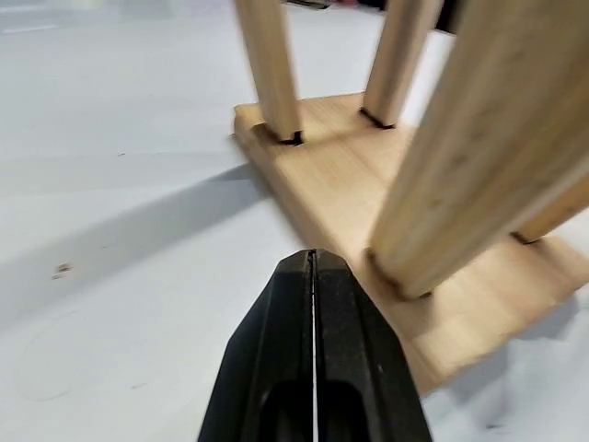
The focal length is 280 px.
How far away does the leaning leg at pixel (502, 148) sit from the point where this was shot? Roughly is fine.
0.07 m
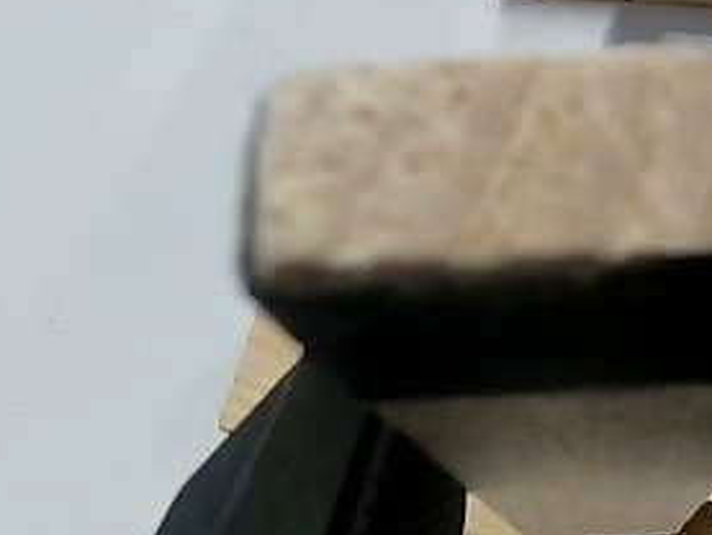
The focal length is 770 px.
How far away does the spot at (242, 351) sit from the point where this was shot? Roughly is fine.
0.22 m
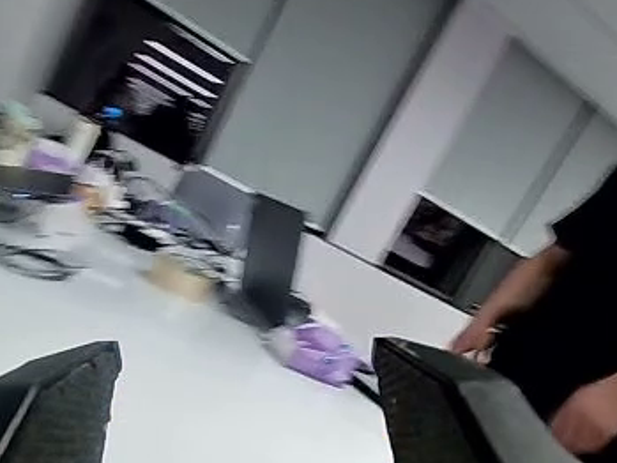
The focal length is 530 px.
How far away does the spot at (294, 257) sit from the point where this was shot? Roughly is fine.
0.99 m
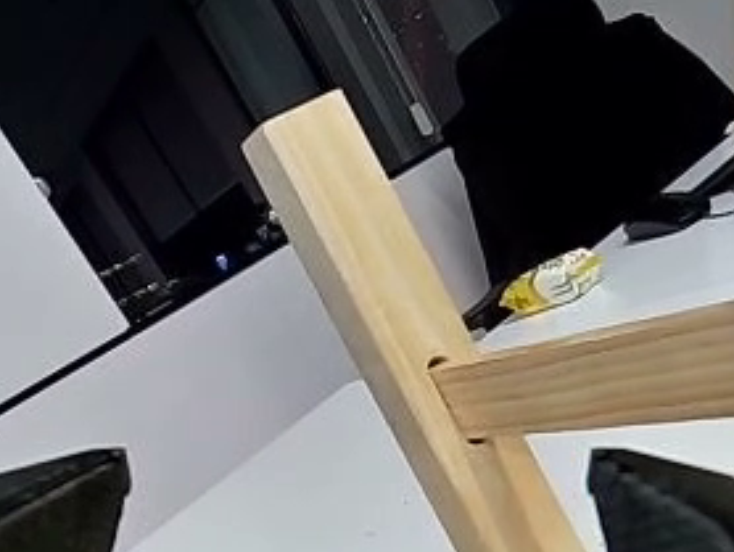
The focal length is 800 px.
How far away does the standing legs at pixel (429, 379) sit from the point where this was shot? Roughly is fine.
0.25 m
